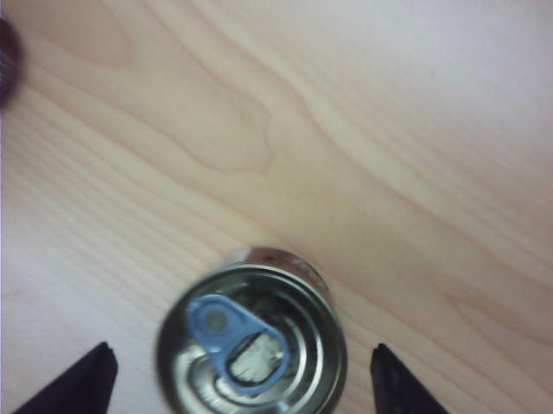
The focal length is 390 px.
[request] What's the range from the camera to the surface at 320,90 in millimetres? Answer in JSON.
[reply] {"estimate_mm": 149}
[request] Camera distance of the surface at 266,359 in millimetres? Answer in JSON.
[reply] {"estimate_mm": 115}
[request] More than 80 millimeters between the camera and the surface at 46,310? Answer in JSON.
[reply] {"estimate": true}
[request] What distance is the surface at 143,282 from the camera at in millimetres? Answer in JSON.
[reply] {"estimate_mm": 155}
[request] The surface at 460,305 is how far from the camera in millimetres? Answer in JSON.
[reply] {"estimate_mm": 148}
[request] need distance the surface at 320,90 to the surface at 143,282
I need it in millimetres. Answer in JSON.
[reply] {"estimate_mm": 101}
[request] Taking 100 millimeters as the threshold, is the surface at 160,90 beyond it from the camera? Answer in JSON.
[reply] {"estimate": true}
[request] Checking: how far is the surface at 243,35 from my camera right now in millimetres? Answer in JSON.
[reply] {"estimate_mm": 151}
